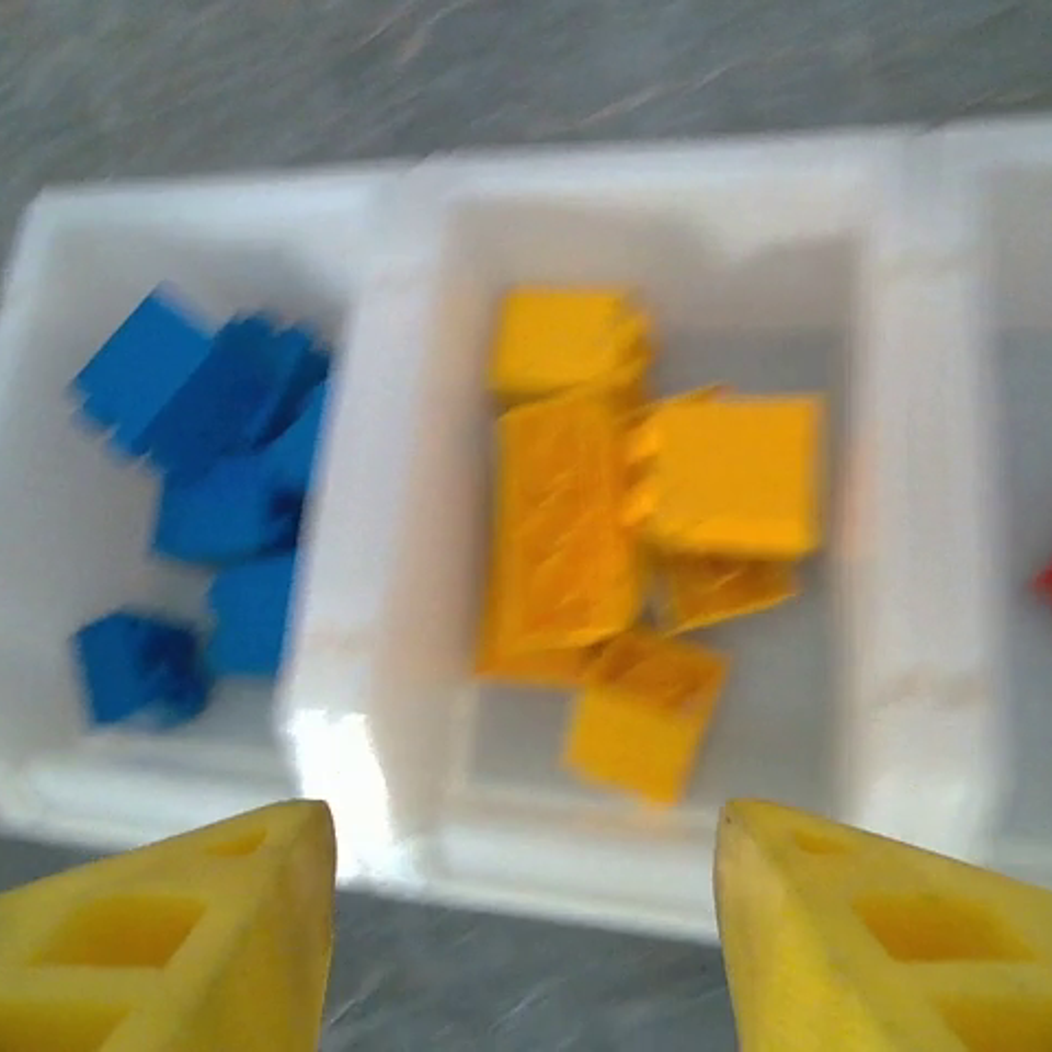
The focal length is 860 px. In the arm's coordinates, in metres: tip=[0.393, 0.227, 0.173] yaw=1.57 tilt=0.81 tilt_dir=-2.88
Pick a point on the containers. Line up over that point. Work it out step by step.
Containers: pixel (364, 757)
Going straight down, the gripper lands at: (658, 821)
Error right in the image ≈ -0.058 m
Error up in the image ≈ 0.013 m
Image right, in the arm's axes = (cos(yaw), sin(yaw)) = (cos(1.57), sin(1.57)) = (0.001, 1.000)
Image up, in the arm's axes = (-sin(yaw), cos(yaw)) = (-1.000, 0.001)
Move = error right × image right + error up × image up = -0.058 × (0.001, 1.000) + 0.013 × (-1.000, 0.001) = (-0.013, -0.058) m
New position = tip + move = (0.393, 0.227) + (-0.013, -0.058) = (0.380, 0.169) m
Length of the move = √((-0.013)² + (-0.058)²) = 0.059 m
Lined up to begin with (within 0.02 m)? 0.059 ≥ 0.02, so no
